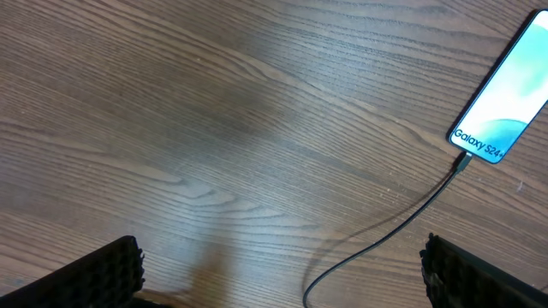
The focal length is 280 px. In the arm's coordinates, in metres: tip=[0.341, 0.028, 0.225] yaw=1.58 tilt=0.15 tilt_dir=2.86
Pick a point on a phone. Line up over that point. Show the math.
Phone: pixel (509, 101)
Going straight down, the gripper lands at: (264, 121)
Error right in the image ≈ 0.273 m
Error up in the image ≈ 0.026 m
Image right, in the arm's axes = (cos(yaw), sin(yaw)) = (cos(1.58), sin(1.58)) = (-0.009, 1.000)
Image up, in the arm's axes = (-sin(yaw), cos(yaw)) = (-1.000, -0.009)
Move = error right · image right + error up · image up = 0.273 · (-0.009, 1.000) + 0.026 · (-1.000, -0.009) = (-0.028, 0.273) m
Target = tip + move = (0.341, 0.028) + (-0.028, 0.273) = (0.313, 0.301) m
Distance to move = √((-0.028)² + 0.273²) = 0.274 m
Lined up before moving (within 0.02 m)? 0.274 ≥ 0.02, so no
